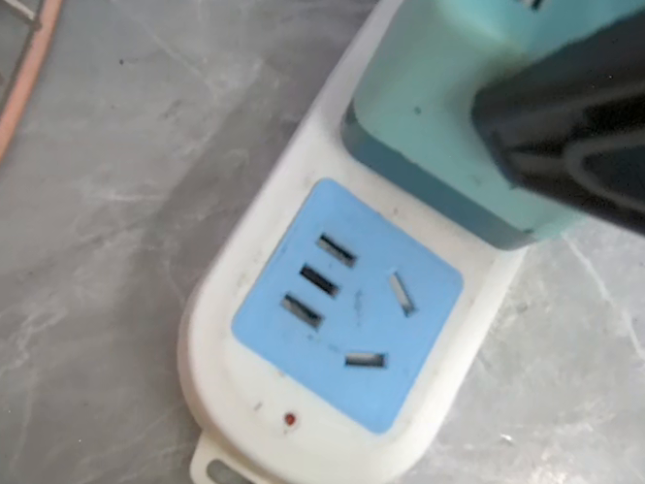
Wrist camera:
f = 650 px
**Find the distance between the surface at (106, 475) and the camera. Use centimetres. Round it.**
13

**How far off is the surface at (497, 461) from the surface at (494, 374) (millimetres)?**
19

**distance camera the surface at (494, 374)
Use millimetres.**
154

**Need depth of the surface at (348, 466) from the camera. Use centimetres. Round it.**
11

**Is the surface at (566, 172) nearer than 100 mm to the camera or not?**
yes

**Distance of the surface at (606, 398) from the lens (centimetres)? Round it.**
16

